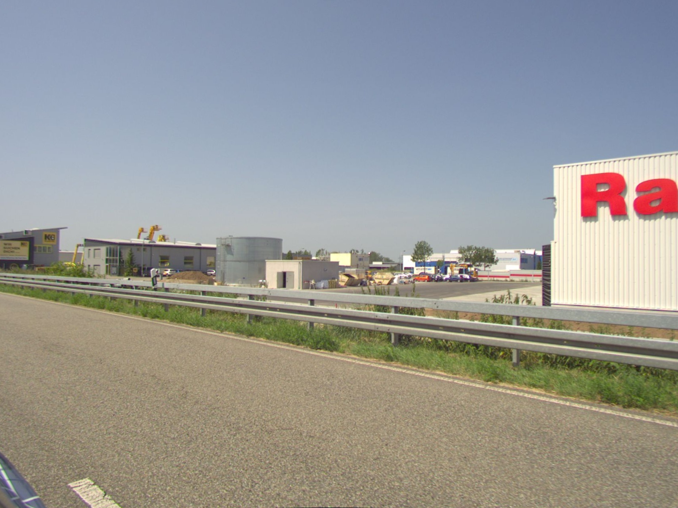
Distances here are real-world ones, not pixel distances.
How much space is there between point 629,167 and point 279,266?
45.5 meters

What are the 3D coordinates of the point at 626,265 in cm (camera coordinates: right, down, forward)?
(1432, 54, 2137)

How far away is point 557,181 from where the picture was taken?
76.6 feet

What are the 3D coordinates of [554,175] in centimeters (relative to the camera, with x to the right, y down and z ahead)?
(1180, -418, 2341)

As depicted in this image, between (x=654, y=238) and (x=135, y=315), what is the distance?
904 inches

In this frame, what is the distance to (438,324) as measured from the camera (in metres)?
13.3

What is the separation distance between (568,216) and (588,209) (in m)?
1.02

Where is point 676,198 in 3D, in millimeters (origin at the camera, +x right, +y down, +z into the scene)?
(15823, -2523, 20149)

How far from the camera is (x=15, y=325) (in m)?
10.0

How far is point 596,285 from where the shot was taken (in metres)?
22.1

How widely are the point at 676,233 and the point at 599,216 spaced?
322cm

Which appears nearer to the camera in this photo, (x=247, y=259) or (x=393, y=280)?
(x=247, y=259)

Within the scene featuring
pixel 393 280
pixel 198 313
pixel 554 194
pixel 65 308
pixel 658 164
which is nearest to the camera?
pixel 198 313

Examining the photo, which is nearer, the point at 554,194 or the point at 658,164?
the point at 658,164

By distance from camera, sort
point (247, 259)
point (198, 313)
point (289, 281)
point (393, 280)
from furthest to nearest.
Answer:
1. point (393, 280)
2. point (247, 259)
3. point (289, 281)
4. point (198, 313)

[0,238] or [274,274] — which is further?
[0,238]

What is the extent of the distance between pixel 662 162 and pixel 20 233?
85185 millimetres

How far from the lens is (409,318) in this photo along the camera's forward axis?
8.84 m

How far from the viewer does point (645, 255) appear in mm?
20934

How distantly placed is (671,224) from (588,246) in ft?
11.6

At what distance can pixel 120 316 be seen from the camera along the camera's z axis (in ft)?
38.8

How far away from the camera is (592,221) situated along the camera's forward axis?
22287 millimetres

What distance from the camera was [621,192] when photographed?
21561 mm
